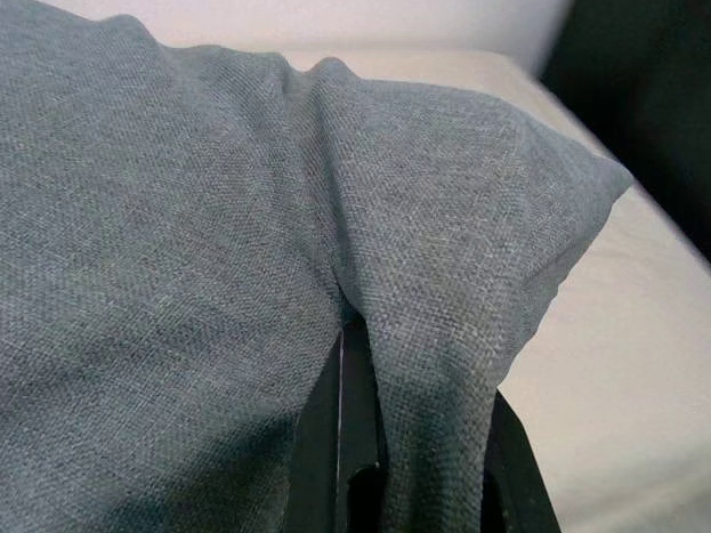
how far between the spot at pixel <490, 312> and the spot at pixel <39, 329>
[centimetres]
I'd say 7.7 cm.
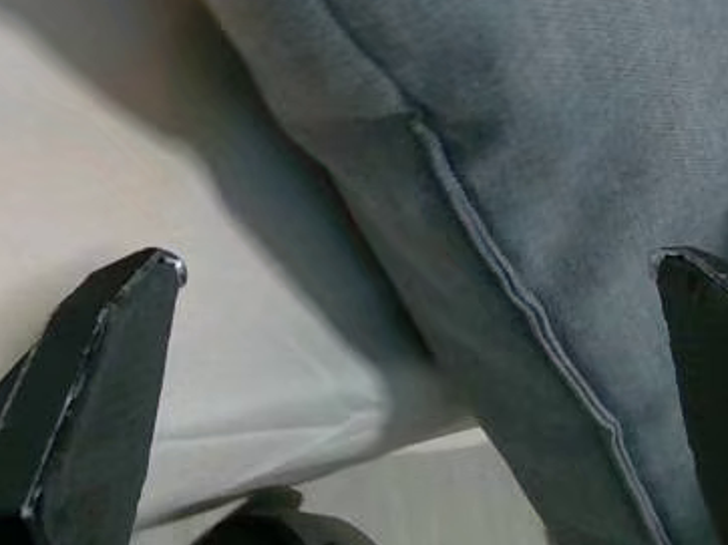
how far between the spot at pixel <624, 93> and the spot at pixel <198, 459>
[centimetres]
I'd say 12.8 cm.
